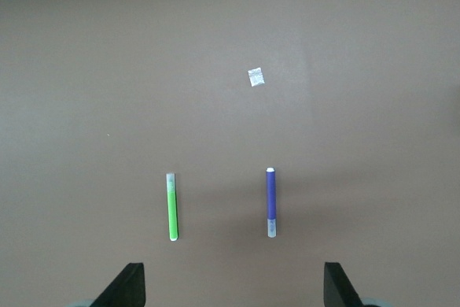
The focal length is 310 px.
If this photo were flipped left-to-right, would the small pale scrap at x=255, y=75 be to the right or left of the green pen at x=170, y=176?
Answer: Left.
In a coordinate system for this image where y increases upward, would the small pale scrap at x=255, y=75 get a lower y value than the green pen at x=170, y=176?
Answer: No.
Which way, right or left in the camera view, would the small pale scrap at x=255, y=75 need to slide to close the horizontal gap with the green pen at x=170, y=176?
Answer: Left.
